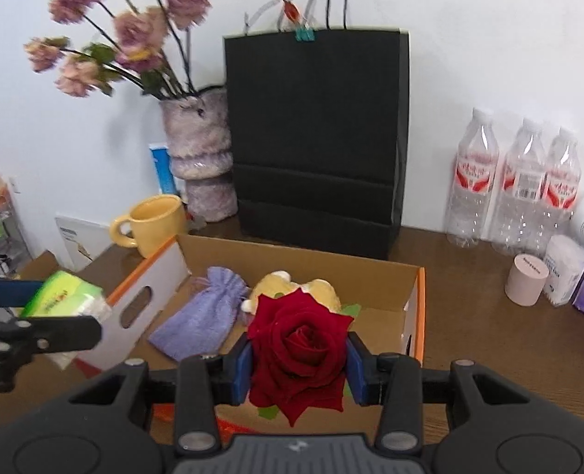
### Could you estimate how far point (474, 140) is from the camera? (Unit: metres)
0.432 metres.

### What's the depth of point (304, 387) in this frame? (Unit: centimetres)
11.8 centimetres.

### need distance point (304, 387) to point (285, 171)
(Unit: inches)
15.9 inches.

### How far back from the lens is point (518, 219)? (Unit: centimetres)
45.3 centimetres.

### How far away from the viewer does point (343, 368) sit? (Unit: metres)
0.119 metres.

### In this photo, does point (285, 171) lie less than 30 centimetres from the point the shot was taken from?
Nope.

